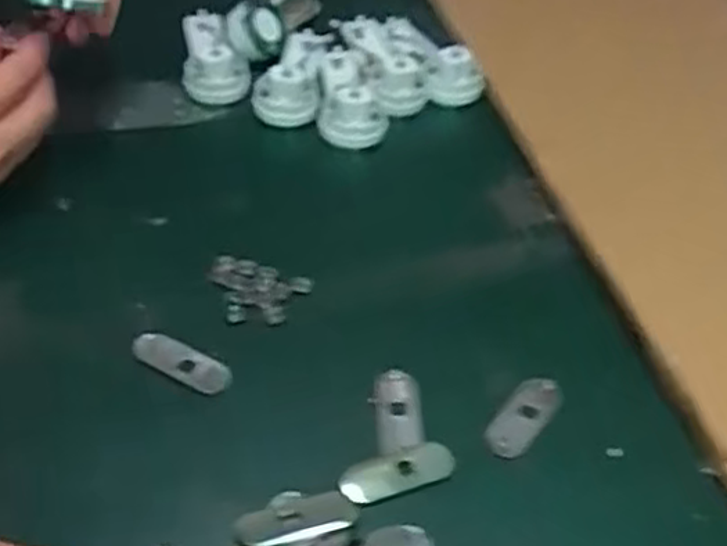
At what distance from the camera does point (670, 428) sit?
16.30 inches

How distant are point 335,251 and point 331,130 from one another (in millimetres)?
93

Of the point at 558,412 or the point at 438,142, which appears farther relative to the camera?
the point at 438,142

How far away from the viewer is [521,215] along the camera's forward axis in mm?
521

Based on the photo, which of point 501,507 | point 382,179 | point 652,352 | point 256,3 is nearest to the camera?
point 501,507

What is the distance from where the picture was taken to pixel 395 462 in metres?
0.39

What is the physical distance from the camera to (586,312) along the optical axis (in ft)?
1.54

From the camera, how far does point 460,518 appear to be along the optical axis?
38.1cm

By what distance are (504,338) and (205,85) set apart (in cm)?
27.5

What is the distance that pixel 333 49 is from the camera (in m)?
0.63

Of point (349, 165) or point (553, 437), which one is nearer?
point (553, 437)

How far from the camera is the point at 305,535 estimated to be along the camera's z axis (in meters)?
0.36

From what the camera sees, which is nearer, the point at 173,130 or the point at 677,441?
the point at 677,441

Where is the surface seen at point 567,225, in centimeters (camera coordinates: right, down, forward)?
(11.2, -2.6, 50.2)

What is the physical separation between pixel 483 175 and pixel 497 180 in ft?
0.04

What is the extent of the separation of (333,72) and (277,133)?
6.6cm

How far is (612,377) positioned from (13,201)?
33.9 centimetres

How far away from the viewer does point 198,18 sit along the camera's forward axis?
2.124 feet

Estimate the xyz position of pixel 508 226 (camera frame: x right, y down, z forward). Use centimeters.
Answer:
(8.3, -2.6, 51.7)

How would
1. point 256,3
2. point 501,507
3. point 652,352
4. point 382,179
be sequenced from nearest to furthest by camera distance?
1. point 501,507
2. point 652,352
3. point 382,179
4. point 256,3

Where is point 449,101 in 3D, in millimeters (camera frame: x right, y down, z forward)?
(56, -112, 592)

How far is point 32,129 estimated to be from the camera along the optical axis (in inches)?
18.31

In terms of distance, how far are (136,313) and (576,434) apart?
0.719 ft
